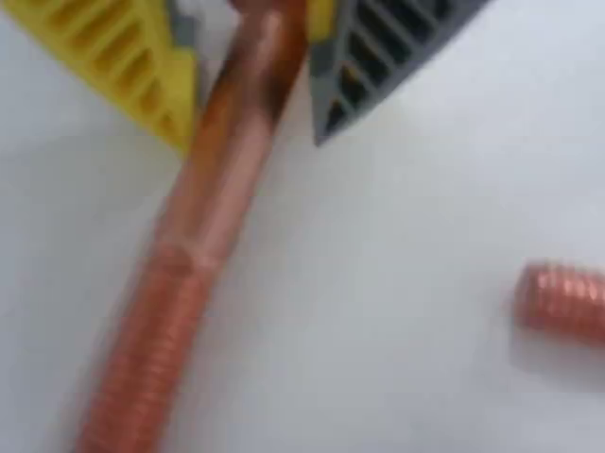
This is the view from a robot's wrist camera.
I'd like the distance from the camera to the spot at (269, 98). I need it in cm.
Answer:
approximately 10.6 cm
How far back from the lens is the spot at (239, 88) (cm)?
Answer:
approximately 10.5 cm
camera distance: the spot at (86, 47) less than the spot at (513, 243)? (Y/N)
Answer:
Y
